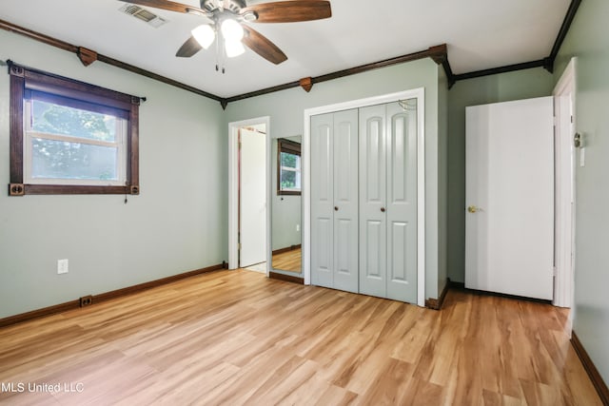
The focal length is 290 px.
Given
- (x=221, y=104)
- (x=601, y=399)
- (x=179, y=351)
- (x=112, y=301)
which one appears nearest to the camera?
(x=601, y=399)

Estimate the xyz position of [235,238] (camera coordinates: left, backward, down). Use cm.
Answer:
(101, -431, 52)

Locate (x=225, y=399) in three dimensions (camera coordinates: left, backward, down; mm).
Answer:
(425, -1568, 1053)

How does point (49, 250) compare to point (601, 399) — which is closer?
point (601, 399)

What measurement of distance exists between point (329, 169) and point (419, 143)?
3.33 ft

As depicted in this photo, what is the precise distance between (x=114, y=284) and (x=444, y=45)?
4.06 m

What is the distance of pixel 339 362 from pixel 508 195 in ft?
8.34

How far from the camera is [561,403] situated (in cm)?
154

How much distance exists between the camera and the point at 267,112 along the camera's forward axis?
12.9 ft

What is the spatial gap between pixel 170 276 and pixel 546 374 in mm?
3673

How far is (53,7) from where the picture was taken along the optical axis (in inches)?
86.4

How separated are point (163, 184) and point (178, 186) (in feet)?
0.69

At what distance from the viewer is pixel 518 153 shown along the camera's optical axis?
307cm

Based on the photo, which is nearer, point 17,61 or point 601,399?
point 601,399

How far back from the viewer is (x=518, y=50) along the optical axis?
2850mm

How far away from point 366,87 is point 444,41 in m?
0.82

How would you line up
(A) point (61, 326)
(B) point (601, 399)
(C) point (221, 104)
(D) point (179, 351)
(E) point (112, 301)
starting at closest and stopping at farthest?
(B) point (601, 399) → (D) point (179, 351) → (A) point (61, 326) → (E) point (112, 301) → (C) point (221, 104)

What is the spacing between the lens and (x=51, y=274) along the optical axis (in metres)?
2.68

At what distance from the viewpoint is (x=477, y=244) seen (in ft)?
10.7

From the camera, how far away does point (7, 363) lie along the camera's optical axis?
6.25 ft

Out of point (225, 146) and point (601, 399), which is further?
point (225, 146)

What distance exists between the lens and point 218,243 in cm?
431

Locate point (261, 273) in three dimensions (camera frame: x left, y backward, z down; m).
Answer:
(0.61, -4.12, 0.99)
